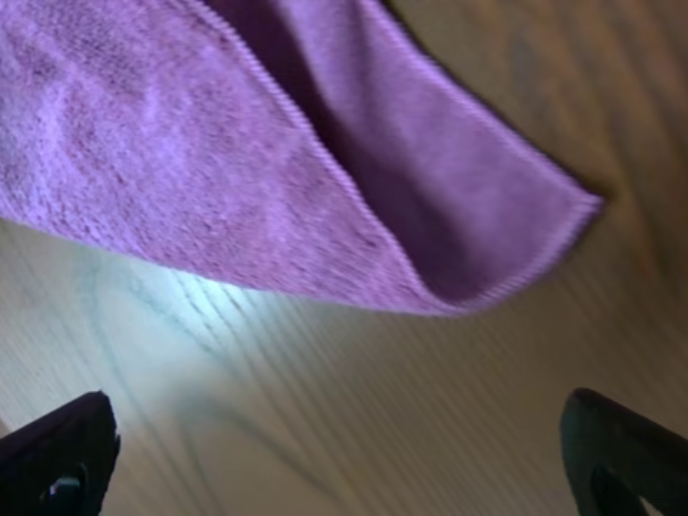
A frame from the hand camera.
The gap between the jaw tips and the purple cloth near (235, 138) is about 5.3 inches.
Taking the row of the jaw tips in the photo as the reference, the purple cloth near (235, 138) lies above it.
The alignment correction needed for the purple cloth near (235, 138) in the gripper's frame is 1.6 inches to the left and 1.4 inches up.
